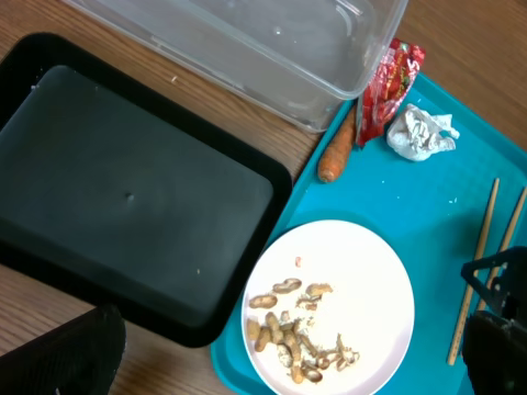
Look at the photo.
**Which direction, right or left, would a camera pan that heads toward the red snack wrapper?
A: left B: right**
B

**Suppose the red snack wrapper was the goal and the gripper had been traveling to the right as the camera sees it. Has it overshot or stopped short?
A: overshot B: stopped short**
B

